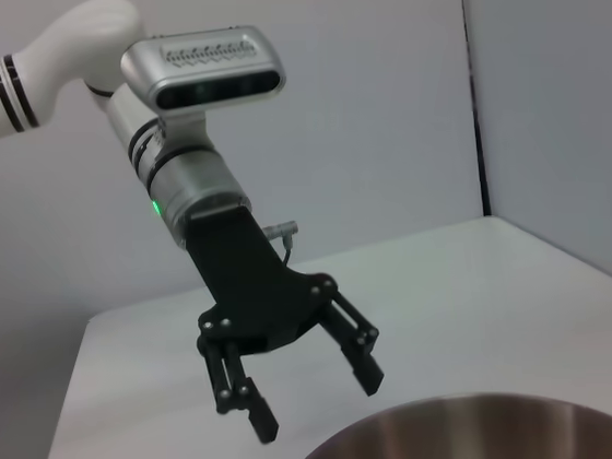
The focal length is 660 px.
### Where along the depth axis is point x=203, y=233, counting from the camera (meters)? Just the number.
0.408

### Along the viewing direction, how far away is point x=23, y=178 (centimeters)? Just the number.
80.0

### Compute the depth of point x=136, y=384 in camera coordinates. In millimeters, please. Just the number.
677

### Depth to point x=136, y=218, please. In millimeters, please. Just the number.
841

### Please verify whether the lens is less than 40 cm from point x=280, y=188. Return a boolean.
false

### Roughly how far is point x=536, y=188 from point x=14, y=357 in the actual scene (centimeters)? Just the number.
68.4

